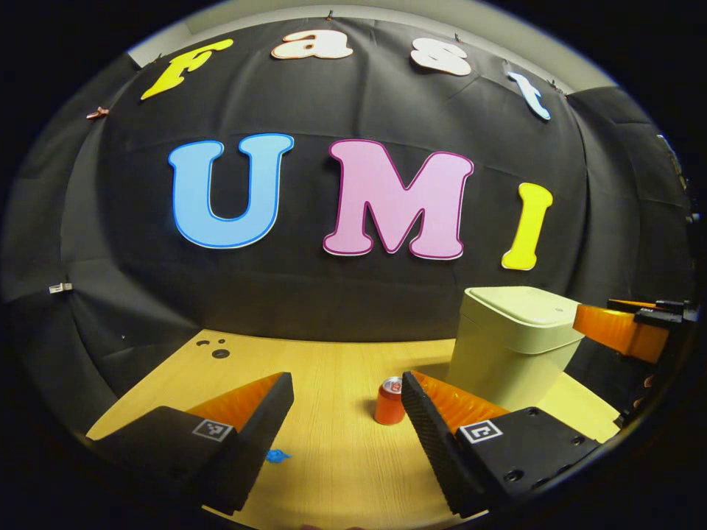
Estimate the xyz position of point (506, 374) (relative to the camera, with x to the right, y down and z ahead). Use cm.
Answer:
(21.6, 17.1, 24.6)

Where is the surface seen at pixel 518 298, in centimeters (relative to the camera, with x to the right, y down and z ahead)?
(27.5, 6.0, 31.8)

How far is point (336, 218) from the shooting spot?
534mm

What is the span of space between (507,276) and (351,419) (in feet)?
1.898

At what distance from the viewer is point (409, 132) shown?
1.574ft

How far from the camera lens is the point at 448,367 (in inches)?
21.60

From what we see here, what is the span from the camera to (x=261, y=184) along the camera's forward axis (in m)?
0.484

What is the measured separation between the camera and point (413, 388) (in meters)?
0.120

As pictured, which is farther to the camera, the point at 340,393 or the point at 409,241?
the point at 409,241

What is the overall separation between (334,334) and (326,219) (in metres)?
0.362

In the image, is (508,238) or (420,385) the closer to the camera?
(420,385)

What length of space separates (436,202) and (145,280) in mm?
860

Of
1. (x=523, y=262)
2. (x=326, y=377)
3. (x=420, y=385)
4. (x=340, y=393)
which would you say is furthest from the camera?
(x=523, y=262)

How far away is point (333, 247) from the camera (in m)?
0.554

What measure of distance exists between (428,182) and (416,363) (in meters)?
0.535

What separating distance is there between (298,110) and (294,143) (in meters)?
0.107

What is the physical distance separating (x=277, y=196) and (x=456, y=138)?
476mm

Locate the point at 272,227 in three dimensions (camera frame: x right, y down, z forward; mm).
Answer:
(-189, -100, 525)

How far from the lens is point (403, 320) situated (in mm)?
637

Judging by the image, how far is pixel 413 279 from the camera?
595mm

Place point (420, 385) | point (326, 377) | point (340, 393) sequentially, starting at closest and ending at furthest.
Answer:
point (420, 385)
point (340, 393)
point (326, 377)

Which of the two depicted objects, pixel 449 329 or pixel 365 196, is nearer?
pixel 365 196

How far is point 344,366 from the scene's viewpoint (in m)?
0.560
